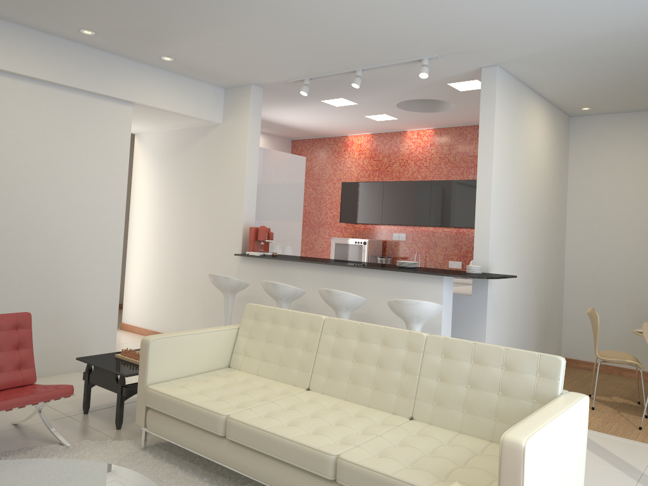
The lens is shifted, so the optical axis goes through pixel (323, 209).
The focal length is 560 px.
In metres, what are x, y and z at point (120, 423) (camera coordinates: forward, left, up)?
(4.04, 1.47, -1.54)

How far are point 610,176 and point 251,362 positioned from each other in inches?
204

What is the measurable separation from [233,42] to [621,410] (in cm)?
498

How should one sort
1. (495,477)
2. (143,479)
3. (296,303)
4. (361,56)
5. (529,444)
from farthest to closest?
(296,303), (361,56), (495,477), (143,479), (529,444)

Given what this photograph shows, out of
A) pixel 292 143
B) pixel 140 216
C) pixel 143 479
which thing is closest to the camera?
pixel 143 479

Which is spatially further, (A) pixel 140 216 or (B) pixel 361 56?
(A) pixel 140 216

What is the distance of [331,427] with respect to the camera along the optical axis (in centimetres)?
305

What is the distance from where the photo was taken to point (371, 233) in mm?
9068

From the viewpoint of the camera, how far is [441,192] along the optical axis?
7.96 meters

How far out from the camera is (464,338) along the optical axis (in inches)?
211

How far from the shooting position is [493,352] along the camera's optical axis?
3.10 metres

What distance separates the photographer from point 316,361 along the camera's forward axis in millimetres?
3766

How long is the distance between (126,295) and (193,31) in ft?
14.2

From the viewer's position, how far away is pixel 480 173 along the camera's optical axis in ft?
17.6

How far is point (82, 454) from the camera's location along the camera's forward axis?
355 cm

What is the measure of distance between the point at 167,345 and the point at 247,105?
3.50 metres

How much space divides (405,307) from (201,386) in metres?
1.68

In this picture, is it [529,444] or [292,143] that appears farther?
[292,143]

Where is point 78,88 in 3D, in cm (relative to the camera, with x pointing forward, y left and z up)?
(540, 237, 117)

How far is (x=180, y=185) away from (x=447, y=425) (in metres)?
5.09

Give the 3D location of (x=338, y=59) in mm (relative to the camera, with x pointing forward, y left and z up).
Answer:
(5462, -139, 1464)

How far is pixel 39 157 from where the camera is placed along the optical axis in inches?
205

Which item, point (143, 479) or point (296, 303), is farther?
point (296, 303)
